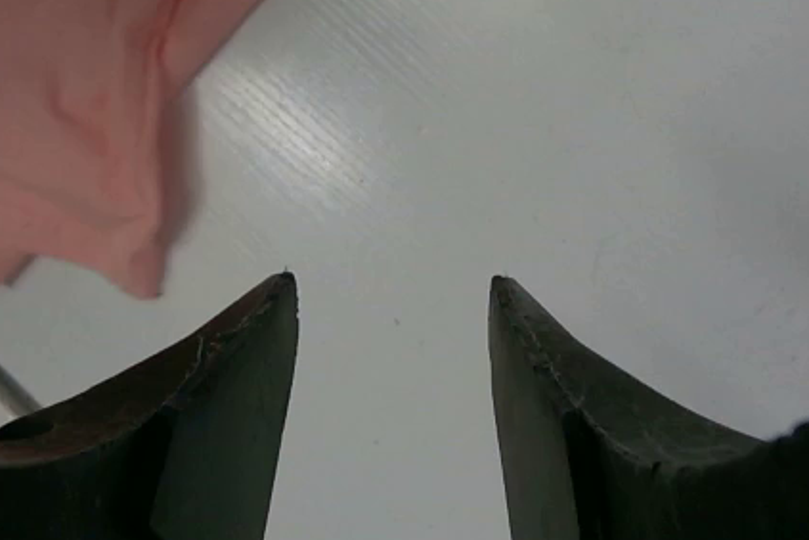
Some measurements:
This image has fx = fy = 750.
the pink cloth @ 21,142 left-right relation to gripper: left
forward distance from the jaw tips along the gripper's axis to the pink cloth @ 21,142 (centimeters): 20
